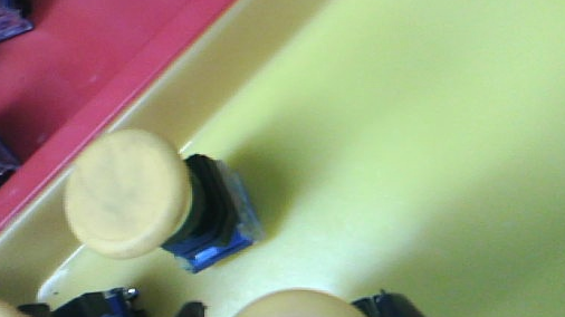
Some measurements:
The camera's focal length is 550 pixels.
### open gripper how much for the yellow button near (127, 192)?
38 millimeters

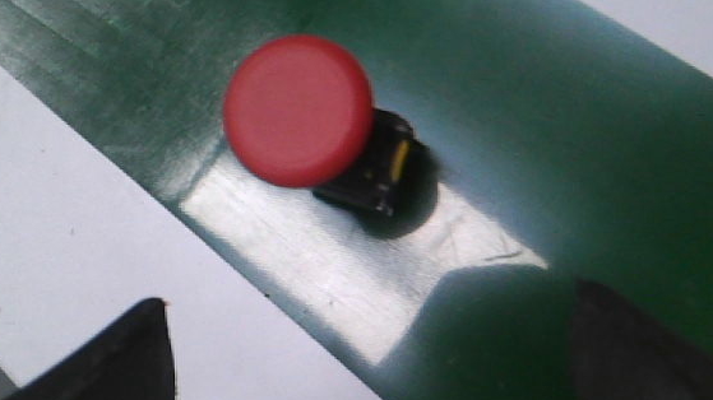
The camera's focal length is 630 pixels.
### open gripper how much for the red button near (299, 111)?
29 millimeters

